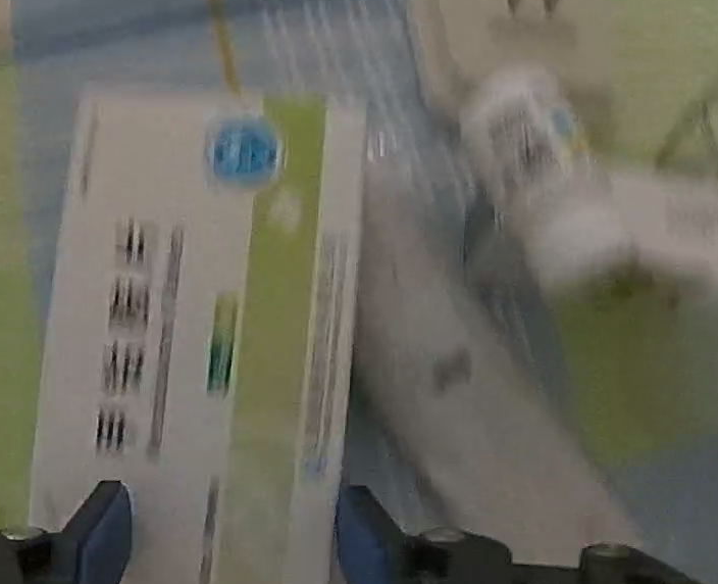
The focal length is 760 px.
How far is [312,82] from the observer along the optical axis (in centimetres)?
23.6

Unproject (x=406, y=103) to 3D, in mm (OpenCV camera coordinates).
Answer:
(16, -60, 238)

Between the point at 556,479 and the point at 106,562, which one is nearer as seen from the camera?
the point at 106,562

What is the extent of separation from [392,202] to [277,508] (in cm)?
11.0

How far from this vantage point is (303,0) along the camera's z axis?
246 mm

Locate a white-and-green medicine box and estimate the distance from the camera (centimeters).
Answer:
(202, 321), 14.1 centimeters

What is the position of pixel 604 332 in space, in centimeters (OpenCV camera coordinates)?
(7.4, 1.1, 22.0)

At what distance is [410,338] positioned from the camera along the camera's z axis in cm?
19.6

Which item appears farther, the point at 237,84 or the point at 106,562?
the point at 237,84

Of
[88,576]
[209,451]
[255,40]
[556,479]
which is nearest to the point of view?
[88,576]

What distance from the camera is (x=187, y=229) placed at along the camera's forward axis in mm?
145

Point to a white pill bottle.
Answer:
(539,157)

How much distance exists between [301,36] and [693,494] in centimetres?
18.9

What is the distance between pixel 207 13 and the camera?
0.784 feet

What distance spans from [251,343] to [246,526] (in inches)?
1.34

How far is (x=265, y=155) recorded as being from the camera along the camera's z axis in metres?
0.151

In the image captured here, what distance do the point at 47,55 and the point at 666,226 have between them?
196mm

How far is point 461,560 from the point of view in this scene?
0.321 feet

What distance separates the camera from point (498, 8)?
219 millimetres

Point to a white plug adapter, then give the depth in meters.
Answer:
(518, 4), 0.219 meters
